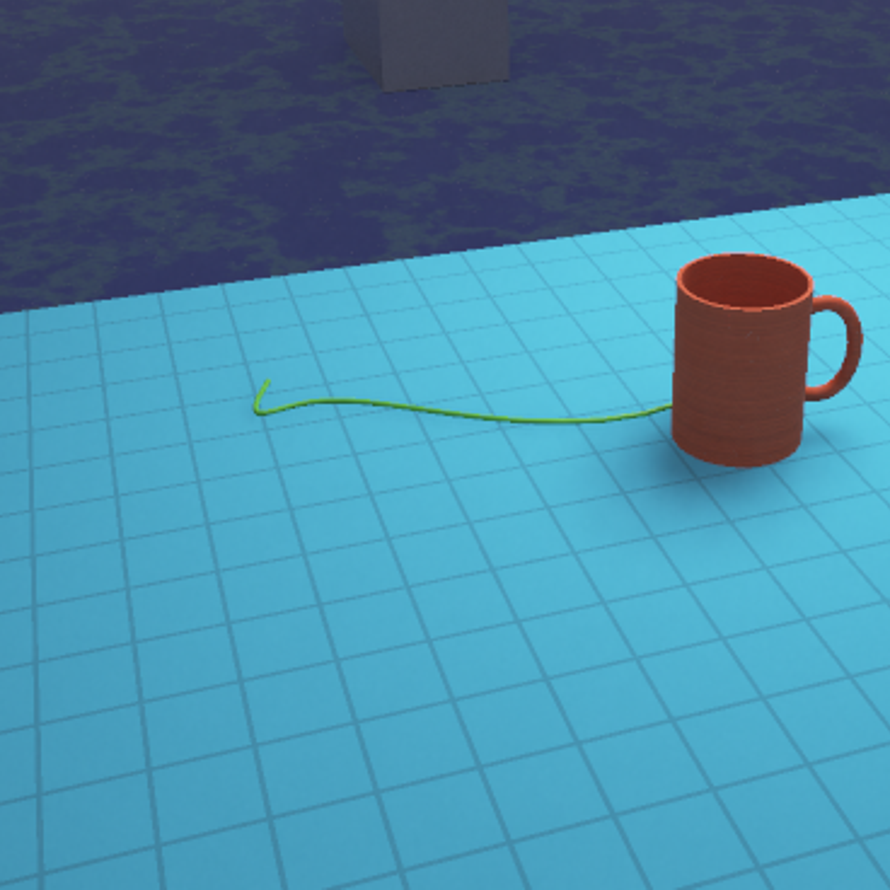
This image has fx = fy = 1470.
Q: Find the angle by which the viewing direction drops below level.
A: 31°
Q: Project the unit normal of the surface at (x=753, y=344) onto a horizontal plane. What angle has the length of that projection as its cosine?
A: 0°
